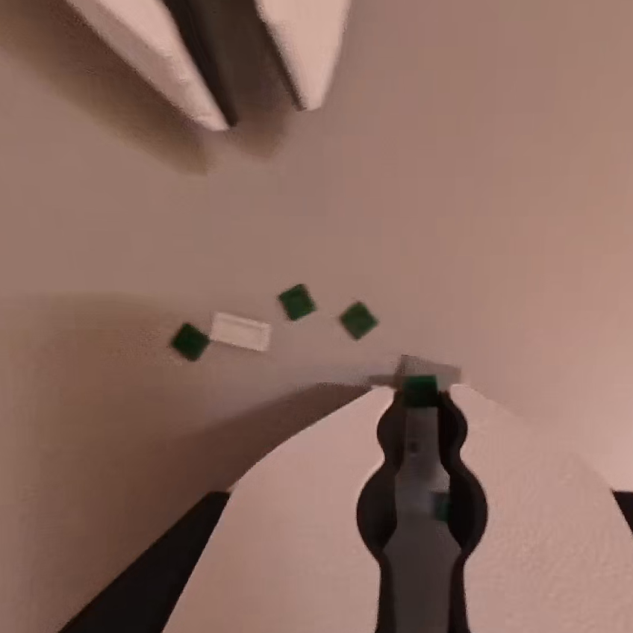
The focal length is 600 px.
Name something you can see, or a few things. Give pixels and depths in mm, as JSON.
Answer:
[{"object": "scattered green tiles", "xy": [294, 301], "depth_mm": 175}]

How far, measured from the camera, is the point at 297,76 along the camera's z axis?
0.137 m

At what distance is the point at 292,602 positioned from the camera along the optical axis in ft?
0.238

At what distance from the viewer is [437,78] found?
0.178 m

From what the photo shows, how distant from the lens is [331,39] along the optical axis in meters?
0.136

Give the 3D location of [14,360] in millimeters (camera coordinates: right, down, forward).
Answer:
(-82, 16, 190)

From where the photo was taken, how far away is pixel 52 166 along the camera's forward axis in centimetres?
19.8

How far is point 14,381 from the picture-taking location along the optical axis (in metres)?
0.189

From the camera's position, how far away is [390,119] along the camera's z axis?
0.179 m

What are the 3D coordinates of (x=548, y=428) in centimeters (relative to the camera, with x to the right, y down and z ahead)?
(6.4, 3.1, 15.3)

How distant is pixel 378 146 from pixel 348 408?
9.0 cm

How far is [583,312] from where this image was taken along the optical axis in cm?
15.7
